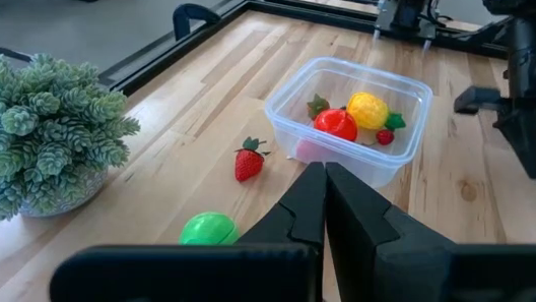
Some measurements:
Query: If the strawberry seen at x=249, y=164 were removed, would the number of items to the left of the gripper, from the camera's view, go down?
Result: yes
Query: Putting the strawberry seen at x=249, y=164 and the red tomato seen at x=334, y=122 in a lunchbox without changing their sideways order in the image, on which side does the strawberry seen at x=249, y=164 end up: right or left?
Result: left
